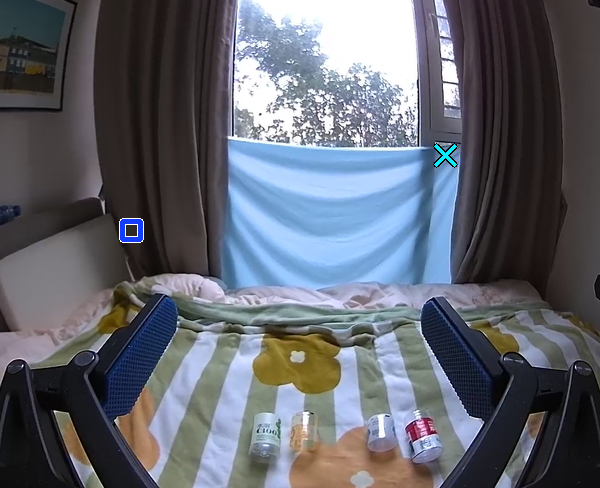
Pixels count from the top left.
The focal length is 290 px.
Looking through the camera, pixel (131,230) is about 107.4 centimetres away.
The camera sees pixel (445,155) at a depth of 113.2 centimetres.
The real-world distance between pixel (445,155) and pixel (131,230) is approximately 139.3 centimetres.
